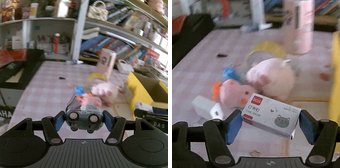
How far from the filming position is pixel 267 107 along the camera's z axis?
0.14m

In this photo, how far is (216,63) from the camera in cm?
46.8

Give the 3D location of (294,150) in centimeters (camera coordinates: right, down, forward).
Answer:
(6.1, 11.1, 24.4)

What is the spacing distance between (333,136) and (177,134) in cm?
8.6

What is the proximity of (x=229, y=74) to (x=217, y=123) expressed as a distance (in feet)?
0.87

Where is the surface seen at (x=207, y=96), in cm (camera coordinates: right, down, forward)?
(-11.4, 2.9, 36.2)

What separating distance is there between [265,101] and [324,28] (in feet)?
1.91

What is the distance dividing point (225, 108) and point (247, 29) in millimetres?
370

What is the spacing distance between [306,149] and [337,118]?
0.267 ft

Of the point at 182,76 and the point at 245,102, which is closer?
the point at 245,102

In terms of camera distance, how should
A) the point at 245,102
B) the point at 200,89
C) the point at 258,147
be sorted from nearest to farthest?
1. the point at 258,147
2. the point at 245,102
3. the point at 200,89

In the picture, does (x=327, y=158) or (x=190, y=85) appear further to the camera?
(x=190, y=85)

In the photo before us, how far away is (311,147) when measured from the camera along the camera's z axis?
243mm

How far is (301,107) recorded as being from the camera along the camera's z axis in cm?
31.0

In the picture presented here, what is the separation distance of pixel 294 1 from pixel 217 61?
280mm

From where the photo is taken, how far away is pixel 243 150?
0.26 meters

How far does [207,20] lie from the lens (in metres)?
0.66

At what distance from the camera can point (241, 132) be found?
0.927 ft

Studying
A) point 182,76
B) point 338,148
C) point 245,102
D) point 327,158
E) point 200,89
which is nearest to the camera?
point 327,158

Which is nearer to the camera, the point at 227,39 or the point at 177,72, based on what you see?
the point at 177,72

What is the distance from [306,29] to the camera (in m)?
0.41

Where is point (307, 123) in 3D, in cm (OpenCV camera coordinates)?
(3.5, 2.8, 10.4)

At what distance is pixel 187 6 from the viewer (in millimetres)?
742
